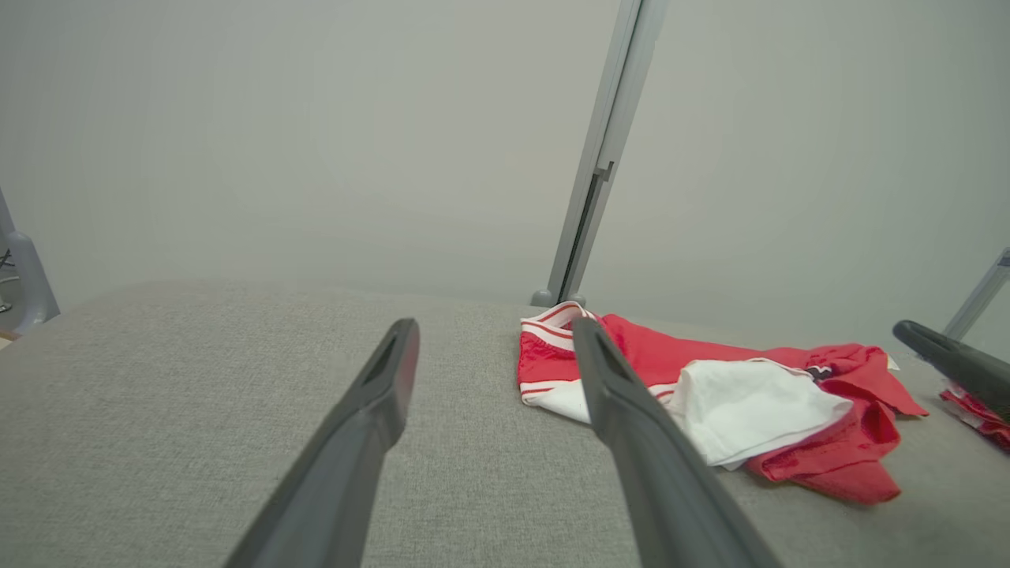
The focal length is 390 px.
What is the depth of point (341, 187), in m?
0.639
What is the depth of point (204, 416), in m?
0.225
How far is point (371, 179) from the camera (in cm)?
64.0
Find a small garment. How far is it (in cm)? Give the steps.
Position in the image: (748, 407)
Edge pixels: (741, 361), (776, 449)
Apparent size = √((776 − 741)² + (449 − 361)²) = 95 px
Actual size ≈ 6.1 cm
Distance = focal length × actual size ÷ apparent size = 390 × 6.1 ÷ 95 = 25.0 cm
